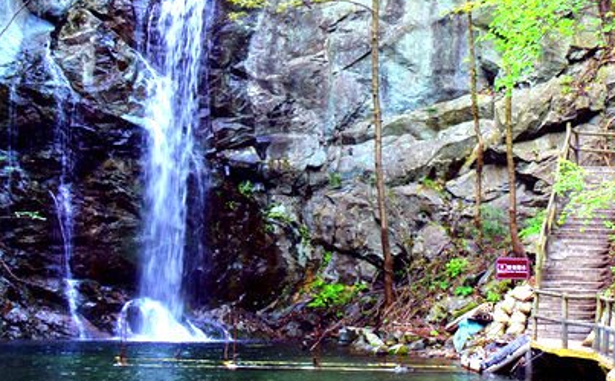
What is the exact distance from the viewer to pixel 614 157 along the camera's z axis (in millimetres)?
25287

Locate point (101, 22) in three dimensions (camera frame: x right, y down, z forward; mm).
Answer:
(-6465, -5342, 30519)

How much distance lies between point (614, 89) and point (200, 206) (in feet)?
43.2

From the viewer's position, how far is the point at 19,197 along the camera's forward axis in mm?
29060

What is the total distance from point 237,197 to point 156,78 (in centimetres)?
463

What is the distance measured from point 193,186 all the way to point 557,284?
44.9 ft

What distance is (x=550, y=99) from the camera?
88.4ft

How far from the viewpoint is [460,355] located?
68.3ft

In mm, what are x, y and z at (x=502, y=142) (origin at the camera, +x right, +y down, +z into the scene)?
(5712, -1410, 26987)

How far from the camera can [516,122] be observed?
2700 centimetres

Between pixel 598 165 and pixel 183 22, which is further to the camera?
pixel 183 22

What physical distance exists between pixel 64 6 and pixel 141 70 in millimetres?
3726

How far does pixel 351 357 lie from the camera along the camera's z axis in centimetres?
2163

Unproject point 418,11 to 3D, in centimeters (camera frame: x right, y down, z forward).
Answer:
(364, -587, 3040)

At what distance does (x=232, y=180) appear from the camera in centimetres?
3011

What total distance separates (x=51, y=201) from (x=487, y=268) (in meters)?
13.4

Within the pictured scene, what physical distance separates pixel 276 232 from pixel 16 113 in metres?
8.65

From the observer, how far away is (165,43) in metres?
31.1

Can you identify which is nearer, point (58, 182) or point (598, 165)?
point (598, 165)

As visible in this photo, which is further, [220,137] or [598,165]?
[220,137]

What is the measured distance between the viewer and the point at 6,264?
93.1 feet
